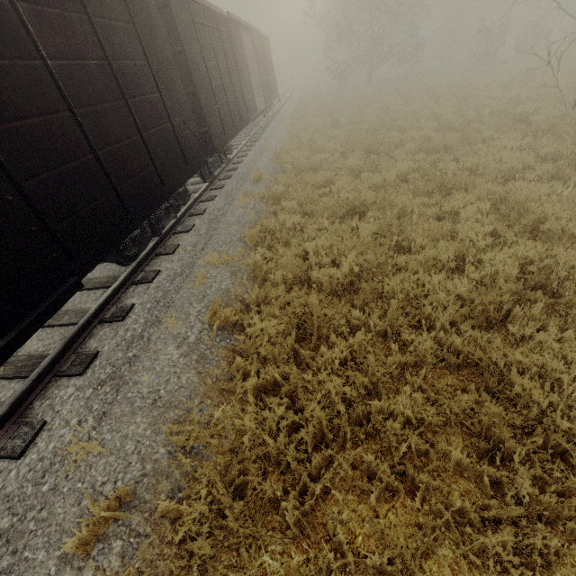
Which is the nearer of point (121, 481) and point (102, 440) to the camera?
point (121, 481)

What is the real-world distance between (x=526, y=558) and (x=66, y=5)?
769cm

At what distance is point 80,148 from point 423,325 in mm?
5132

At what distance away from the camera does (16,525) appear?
2.62 metres

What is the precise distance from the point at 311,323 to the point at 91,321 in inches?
139

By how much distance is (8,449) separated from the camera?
311 cm

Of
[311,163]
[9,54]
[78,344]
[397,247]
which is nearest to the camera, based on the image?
[9,54]

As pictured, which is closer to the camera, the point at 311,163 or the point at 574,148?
the point at 574,148

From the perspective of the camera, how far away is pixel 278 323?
171 inches

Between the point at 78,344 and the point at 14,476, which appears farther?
the point at 78,344

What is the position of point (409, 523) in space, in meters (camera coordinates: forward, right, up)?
(2.59, 1.10, -2.12)

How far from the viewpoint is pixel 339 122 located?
15352 millimetres

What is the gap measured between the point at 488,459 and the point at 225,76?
40.3 ft

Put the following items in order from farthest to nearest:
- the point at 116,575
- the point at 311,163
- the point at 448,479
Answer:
1. the point at 311,163
2. the point at 448,479
3. the point at 116,575

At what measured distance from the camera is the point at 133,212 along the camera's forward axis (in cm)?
464

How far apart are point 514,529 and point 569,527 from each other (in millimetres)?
596

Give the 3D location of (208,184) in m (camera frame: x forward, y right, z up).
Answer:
(9.52, -2.63, 3.44)

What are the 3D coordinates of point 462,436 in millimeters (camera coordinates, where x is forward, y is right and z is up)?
(3062, 1852, -1584)

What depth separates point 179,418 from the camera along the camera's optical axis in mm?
3363

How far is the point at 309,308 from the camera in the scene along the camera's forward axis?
4.46 m

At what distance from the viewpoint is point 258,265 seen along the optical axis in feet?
19.1

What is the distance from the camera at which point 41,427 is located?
3.30m

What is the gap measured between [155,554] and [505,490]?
309 centimetres
